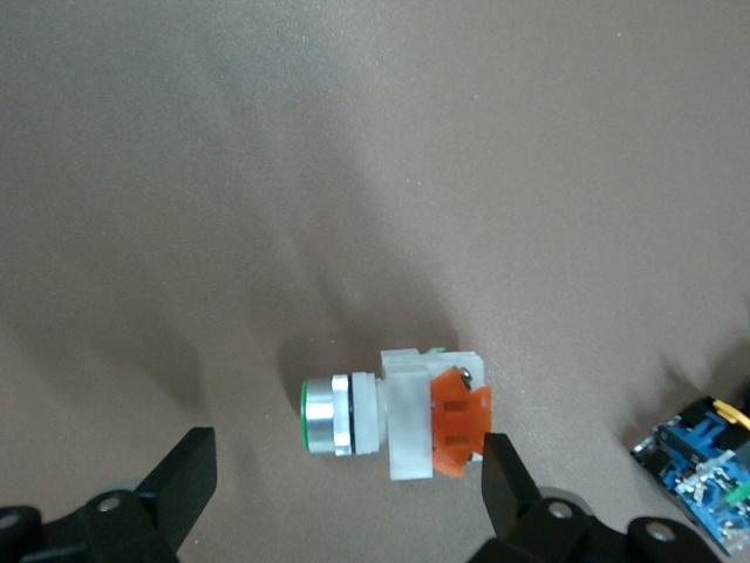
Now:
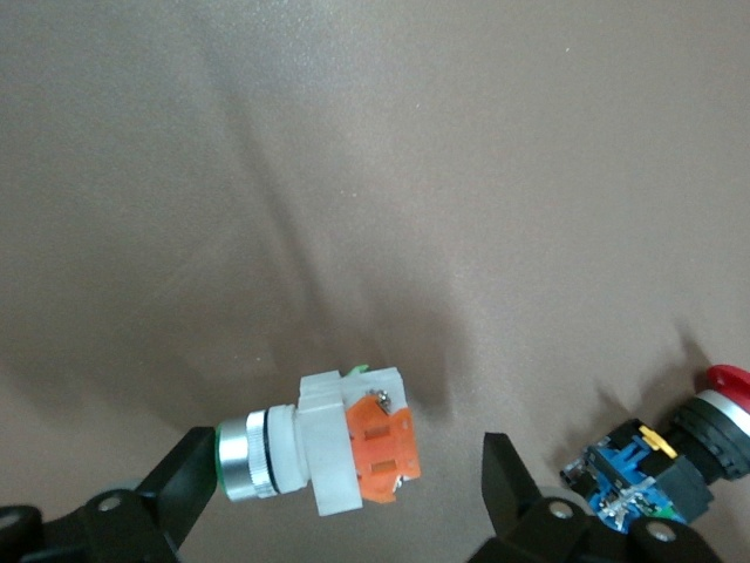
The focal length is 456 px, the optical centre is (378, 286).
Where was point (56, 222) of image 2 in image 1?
[154, 218]
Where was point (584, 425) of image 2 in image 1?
[652, 403]
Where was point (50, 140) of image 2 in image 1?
[150, 145]
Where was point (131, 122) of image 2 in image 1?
[219, 126]
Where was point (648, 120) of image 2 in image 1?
[704, 98]
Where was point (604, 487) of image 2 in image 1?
[678, 464]
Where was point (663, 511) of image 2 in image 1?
[746, 487]
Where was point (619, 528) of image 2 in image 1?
[699, 503]
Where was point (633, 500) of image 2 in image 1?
[711, 475]
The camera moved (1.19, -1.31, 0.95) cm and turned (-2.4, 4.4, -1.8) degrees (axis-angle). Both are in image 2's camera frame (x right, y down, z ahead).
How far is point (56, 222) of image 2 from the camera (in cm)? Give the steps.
In image 1: (154, 218)
Lens distortion: small
With the camera's turn undone = (154, 218) rotated by (2.4, -4.4, 1.8) degrees = (109, 187)
Shift in x = 109 - 56 = 53 px
Pixels from centre = 109 - 378 = -269 px
Depth = (focal length × move right - pixels from centre × move ahead) / shift = (456 × 1.19 - (-269) × 0.95) / 53 = (542.64 - (-255.55)) / 53 = 798.19 / 53 = 15.1 cm
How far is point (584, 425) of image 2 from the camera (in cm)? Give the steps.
In image 1: (652, 403)
Lens distortion: small
With the camera's turn undone = (652, 403) rotated by (2.4, -4.4, 1.8) degrees = (601, 386)
Shift in y = 386 - 425 = -39 px
Pixels from centre = 386 - 286 = 100 px
Depth = (focal length × move down - pixels from centre × move ahead) / shift = (456 × (-1.31) - 100 × 0.95) / (-39) = (-597.36 - 95) / (-39) = -692.36 / (-39) = 17.8 cm
